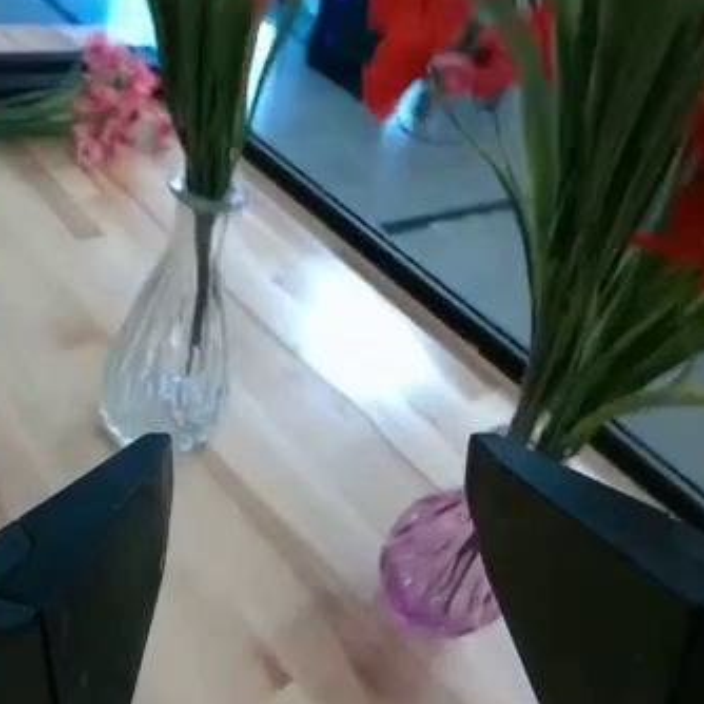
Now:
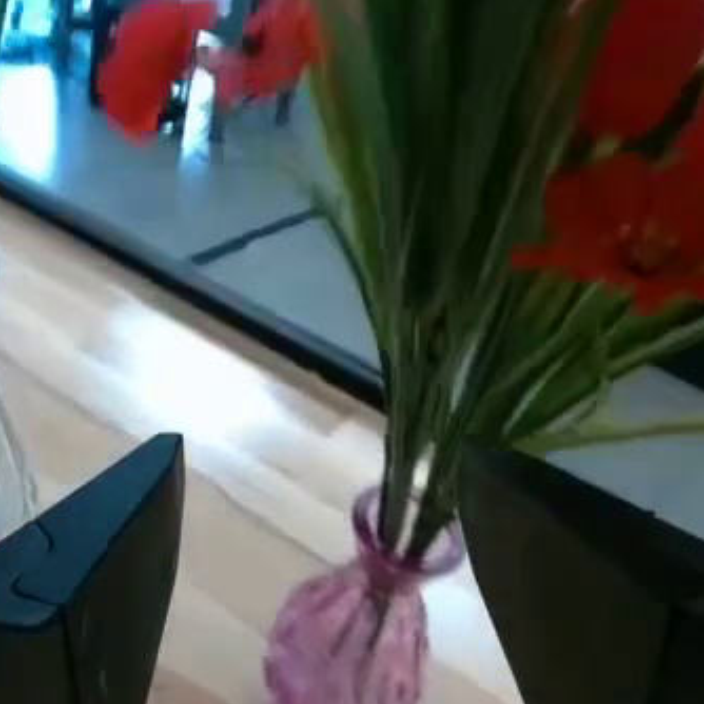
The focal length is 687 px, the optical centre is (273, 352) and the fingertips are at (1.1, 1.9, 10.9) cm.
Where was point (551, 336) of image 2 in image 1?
[661, 308]
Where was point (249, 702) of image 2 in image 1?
[362, 583]
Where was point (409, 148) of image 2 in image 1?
[570, 152]
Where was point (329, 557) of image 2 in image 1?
[444, 487]
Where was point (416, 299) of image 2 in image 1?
[558, 258]
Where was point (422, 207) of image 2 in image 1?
[572, 192]
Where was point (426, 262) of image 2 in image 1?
[569, 232]
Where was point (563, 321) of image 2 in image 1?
[674, 299]
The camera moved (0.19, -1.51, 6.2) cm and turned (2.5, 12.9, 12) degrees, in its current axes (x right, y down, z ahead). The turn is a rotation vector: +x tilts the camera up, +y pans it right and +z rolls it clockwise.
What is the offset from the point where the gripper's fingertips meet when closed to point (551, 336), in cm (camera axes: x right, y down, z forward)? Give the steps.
Match in image 1: (661, 308)
Lens distortion: small
With the camera's turn undone = (661, 308) rotated by (-2.5, -12.9, -12) degrees = (465, 284)
Disparity in x = 465 - 551 = -86 px
Pixels from centre = 465 - 273 = 192 px
Depth = (focal length × move right - pixels from centre × move ahead) / disparity = (687 × 0.19 - 192 × 6.2) / (-86) = (130.53 - 1190.4) / (-86) = -1059.87 / (-86) = 12.3 cm
Right of the camera = (x - centre x) × depth / focal length = (551 - 273) × 12.3 / 687 = 5.0 cm
Down from the camera = (y - centre y) × depth / focal length = (336 - 352) × 12.3 / 687 = -0.3 cm
Offset = (right, down, depth) - fingertips = (5.0, -0.3, 12.3) - (1.1, 1.9, 10.9) = (3.9, -2.2, 1.4) cm
Would the fingertips close on that exact spot? no
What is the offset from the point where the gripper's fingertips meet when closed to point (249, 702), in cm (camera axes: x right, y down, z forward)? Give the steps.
Match in image 1: (362, 583)
Lens distortion: small
With the camera's turn undone = (362, 583) rotated by (-2.5, -12.9, -12) degrees = (257, 606)
Disparity in y = 606 - 702 = -96 px
Pixels from centre = 606 - 352 = 254 px
Depth = (focal length × move down - pixels from centre × move ahead) / disparity = (687 × (-1.51) - 254 × 6.2) / (-96) = (-1037.37 - 1574.8) / (-96) = -2612.17 / (-96) = 27.2 cm
Right of the camera ≈ -0.9 cm
Down from the camera ≈ 14.0 cm
Offset = (right, down, depth) - fingertips = (-0.9, 14.0, 27.2) - (1.1, 1.9, 10.9) = (-2.0, 12.1, 16.3) cm
Would the fingertips close on that exact spot? no
